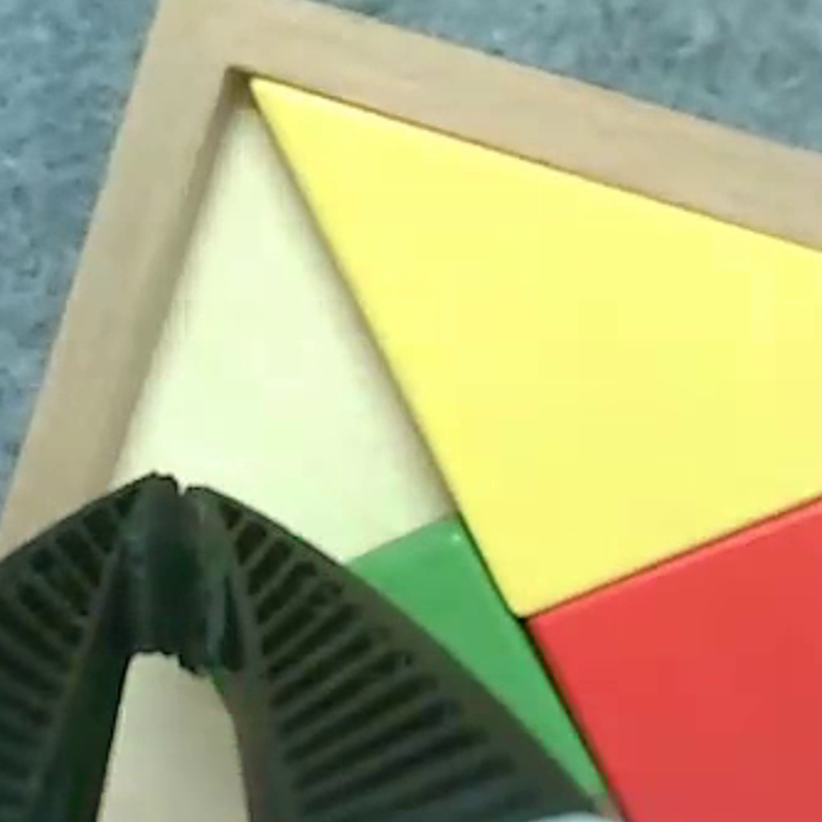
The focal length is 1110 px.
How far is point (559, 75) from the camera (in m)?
0.12
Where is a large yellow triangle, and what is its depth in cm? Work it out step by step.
Pixel: (636, 375)
Opposite edges: (520, 610), (647, 201)
Apparent size = √((647 − 520)² + (610 − 201)²) = 428 px
Physical size ≈ 4.7 cm
Depth = focal length × physical size ÷ apparent size = 1110 × 4.7 ÷ 428 = 12.2 cm
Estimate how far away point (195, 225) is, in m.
0.13
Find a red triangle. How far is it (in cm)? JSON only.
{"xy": [783, 695], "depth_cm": 11.9}
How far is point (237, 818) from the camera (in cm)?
14.0
